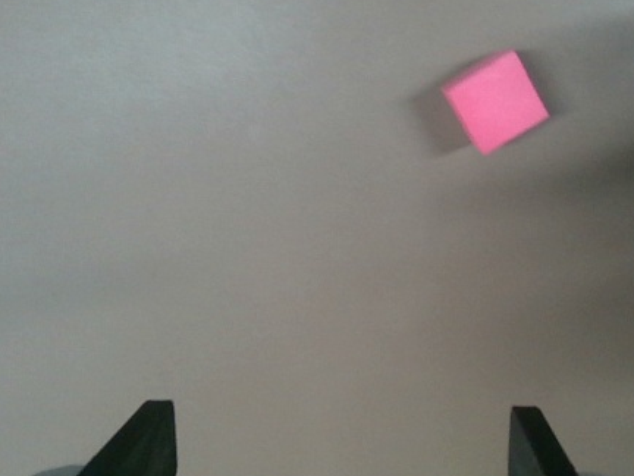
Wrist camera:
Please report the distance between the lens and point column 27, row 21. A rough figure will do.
520 mm
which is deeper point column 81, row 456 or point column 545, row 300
Point column 81, row 456
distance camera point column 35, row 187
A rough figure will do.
569 mm
